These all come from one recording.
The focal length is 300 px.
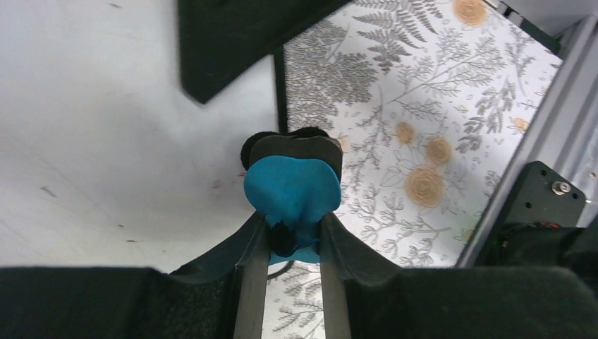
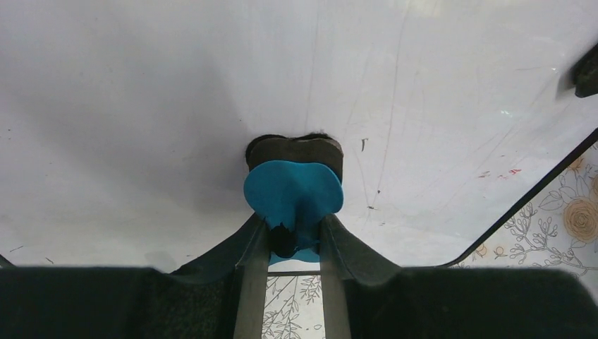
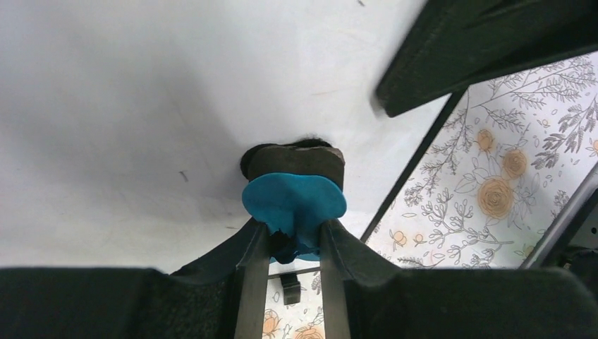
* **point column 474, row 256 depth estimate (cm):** 28.1
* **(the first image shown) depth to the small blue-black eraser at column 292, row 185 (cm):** 11.0
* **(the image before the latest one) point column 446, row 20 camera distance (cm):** 8.9
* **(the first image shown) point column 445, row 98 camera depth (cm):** 31.5
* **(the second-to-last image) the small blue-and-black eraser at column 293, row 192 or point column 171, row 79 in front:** point column 171, row 79
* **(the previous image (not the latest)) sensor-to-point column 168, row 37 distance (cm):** 8.2
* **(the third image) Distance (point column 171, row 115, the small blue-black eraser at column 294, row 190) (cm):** 4.7
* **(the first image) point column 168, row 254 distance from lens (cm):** 16.5
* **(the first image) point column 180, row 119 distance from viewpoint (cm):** 12.2
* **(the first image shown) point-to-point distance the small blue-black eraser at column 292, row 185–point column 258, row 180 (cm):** 1.3
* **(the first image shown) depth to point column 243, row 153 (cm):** 13.2
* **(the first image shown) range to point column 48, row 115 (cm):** 10.4
